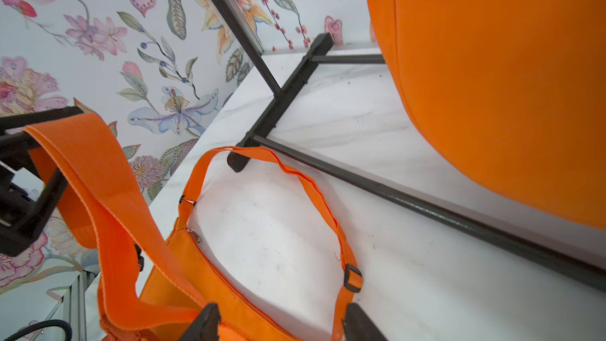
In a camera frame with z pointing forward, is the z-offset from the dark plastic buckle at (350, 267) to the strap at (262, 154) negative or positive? positive
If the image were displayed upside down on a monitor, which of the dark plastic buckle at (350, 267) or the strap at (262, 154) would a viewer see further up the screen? the dark plastic buckle
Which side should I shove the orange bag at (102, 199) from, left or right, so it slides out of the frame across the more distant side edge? left
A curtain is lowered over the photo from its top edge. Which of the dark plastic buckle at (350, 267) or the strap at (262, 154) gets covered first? the strap
